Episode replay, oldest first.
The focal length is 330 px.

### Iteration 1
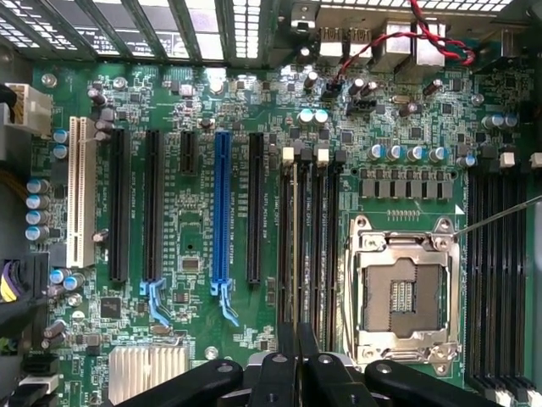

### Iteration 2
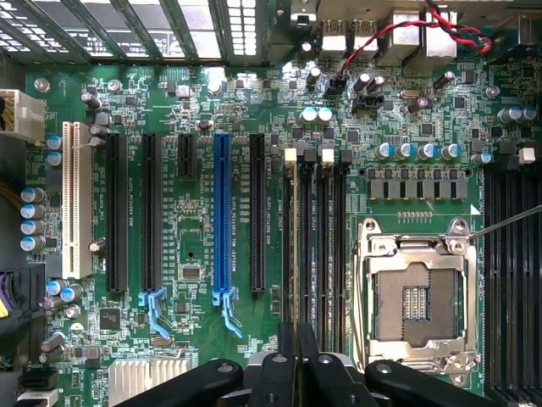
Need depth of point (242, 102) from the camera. Approximately 20.0 cm.
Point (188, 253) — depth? Approximately 19.8 cm.
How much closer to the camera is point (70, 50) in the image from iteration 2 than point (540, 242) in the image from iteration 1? 4.1 cm.
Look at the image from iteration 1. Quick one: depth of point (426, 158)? Approximately 21.8 cm.
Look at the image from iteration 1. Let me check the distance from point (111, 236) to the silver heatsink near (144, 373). Approximately 8.5 cm.
